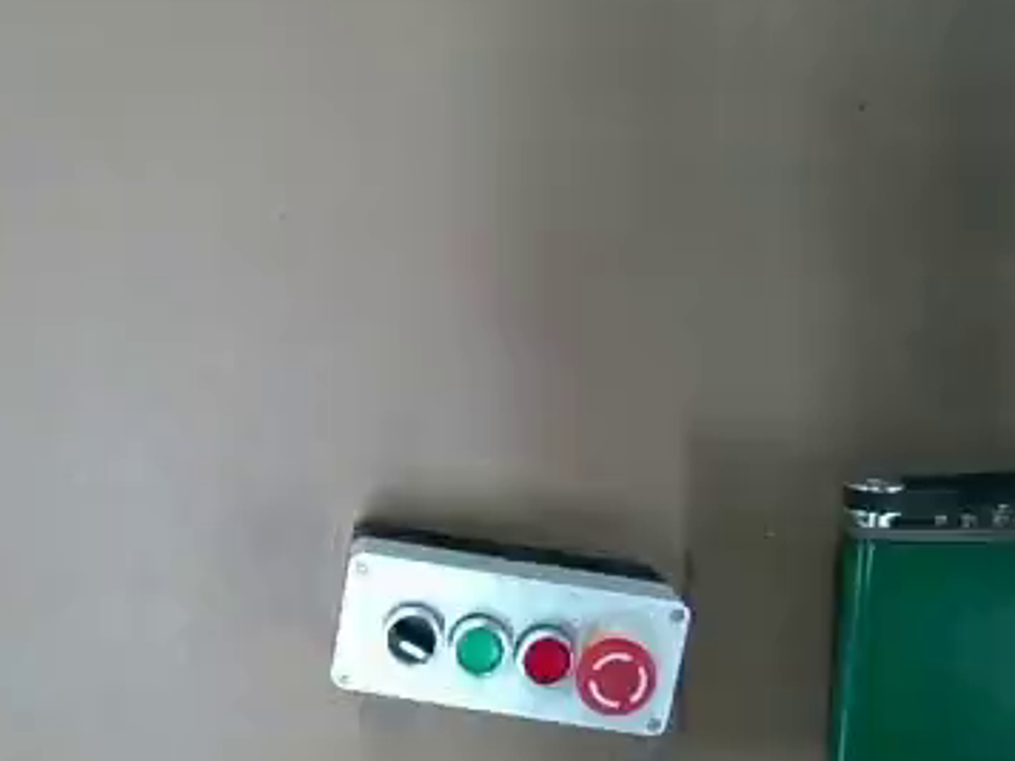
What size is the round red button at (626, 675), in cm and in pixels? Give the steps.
Physical size: about 3.8 cm
Edge pixels: (577, 675), (657, 675)
Apparent size = 657 - 577 = 80 px
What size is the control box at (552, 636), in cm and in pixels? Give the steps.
Physical size: about 16.9 cm
Edge pixels: (343, 606), (682, 655)
Apparent size = sqrt((682 - 343)^2 + (655 - 606)^2) = 343 px
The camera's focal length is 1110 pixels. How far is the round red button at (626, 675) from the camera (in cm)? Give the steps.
Depth = focal length * physical size / apparent size = 1110 * 3.8 / 80 = 52.7 cm
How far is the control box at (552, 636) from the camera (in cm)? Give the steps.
Depth = focal length * physical size / apparent size = 1110 * 16.9 / 343 = 54.7 cm
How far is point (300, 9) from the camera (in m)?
0.565
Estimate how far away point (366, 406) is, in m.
0.597
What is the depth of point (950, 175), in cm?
57.4
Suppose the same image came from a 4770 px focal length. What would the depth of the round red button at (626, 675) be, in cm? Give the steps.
Depth = focal length * physical size / apparent size = 4770 * 3.8 / 80 = 226.6 cm
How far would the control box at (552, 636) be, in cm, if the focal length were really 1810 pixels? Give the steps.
Depth = focal length * physical size / apparent size = 1810 * 16.9 / 343 = 89.2 cm
